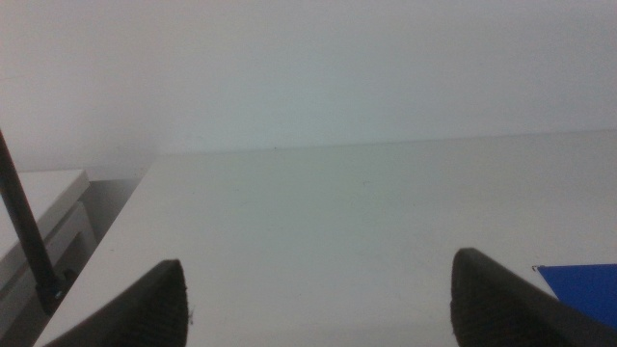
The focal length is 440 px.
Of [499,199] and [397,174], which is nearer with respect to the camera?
[499,199]

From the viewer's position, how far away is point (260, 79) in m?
0.61

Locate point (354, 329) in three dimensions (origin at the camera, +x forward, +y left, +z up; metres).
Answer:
(0.333, -0.031, -0.117)

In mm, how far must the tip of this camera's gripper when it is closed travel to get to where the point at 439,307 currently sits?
260

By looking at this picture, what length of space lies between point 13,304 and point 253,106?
0.37m

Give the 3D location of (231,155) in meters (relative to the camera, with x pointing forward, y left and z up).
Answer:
(0.664, 0.124, 0.031)

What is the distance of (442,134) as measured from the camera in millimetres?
657

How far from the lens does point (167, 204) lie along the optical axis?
52.9 centimetres

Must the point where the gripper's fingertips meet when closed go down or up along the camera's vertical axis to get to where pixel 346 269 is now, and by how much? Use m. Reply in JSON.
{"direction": "down", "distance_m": 0.057}

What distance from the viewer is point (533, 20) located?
590 mm

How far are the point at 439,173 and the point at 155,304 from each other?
0.51 m

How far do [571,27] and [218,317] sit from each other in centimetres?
58.4

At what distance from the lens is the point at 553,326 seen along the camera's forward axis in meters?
0.08

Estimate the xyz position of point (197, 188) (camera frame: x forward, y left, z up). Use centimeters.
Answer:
(56.6, 15.1, -1.6)

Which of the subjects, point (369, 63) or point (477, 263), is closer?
point (477, 263)

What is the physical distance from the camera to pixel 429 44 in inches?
23.57

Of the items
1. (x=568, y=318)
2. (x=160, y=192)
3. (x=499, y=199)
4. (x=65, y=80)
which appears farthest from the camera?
(x=65, y=80)

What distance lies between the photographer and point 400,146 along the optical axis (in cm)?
65.6

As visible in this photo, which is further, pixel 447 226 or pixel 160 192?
pixel 160 192

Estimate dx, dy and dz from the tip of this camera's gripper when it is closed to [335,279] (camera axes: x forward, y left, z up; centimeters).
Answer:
(26.9, -1.6, -6.3)

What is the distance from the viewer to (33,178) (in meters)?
0.61

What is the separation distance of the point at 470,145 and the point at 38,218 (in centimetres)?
57.4

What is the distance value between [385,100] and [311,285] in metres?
0.34

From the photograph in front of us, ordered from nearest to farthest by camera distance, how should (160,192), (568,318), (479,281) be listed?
(568,318) → (479,281) → (160,192)

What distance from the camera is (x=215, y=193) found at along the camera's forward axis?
55.0 cm

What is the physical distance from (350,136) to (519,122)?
0.826ft

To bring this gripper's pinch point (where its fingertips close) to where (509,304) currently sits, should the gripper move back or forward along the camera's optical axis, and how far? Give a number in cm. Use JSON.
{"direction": "back", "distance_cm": 3.0}
